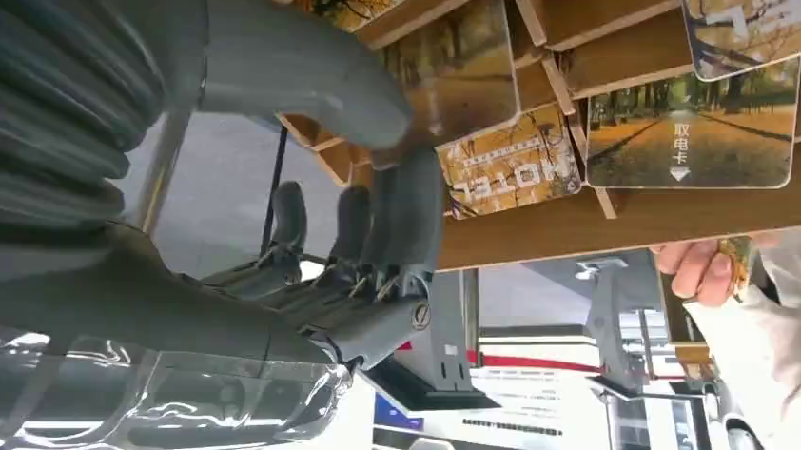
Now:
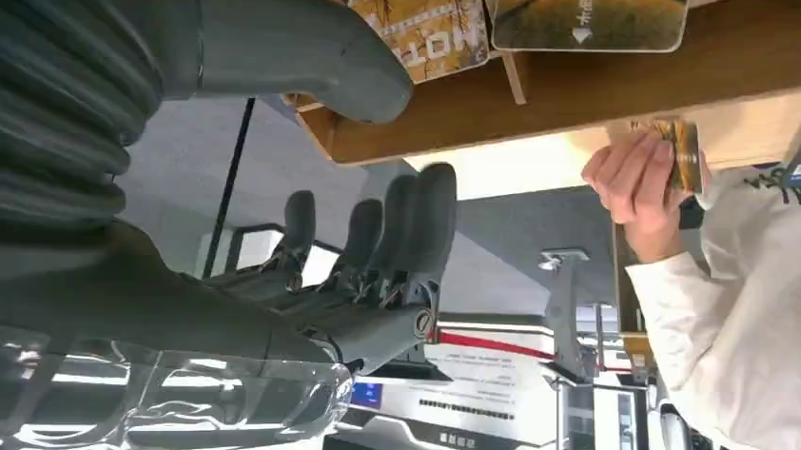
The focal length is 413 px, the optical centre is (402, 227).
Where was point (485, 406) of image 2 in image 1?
[531, 423]
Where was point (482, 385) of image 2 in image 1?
[526, 401]
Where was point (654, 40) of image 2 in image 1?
[759, 177]
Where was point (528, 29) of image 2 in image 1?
[622, 169]
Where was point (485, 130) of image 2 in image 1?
[573, 242]
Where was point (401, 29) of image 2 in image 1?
[488, 160]
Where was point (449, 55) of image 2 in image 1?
[540, 184]
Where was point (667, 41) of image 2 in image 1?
[774, 178]
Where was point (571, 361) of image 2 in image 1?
[620, 374]
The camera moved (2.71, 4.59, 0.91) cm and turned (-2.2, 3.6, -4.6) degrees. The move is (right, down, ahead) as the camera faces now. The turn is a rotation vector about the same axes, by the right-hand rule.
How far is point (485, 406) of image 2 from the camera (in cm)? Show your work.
Same point in image 1: (531, 423)
Lens distortion: small
Corrected for the turn = (531, 423) rotated by (2.2, -3.6, 4.6) degrees = (486, 409)
Disparity in y = 409 - 406 = 3 px, too small to triangulate
Depth by eye ≈ 512.7 cm
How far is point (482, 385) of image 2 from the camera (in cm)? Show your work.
Same point in image 1: (526, 401)
Lens distortion: small
Corrected for the turn = (526, 401) rotated by (2.2, -3.6, 4.6) degrees = (483, 388)
Disparity in y = 388 - 385 = 3 px, too small to triangulate
Depth by eye ≈ 519.7 cm
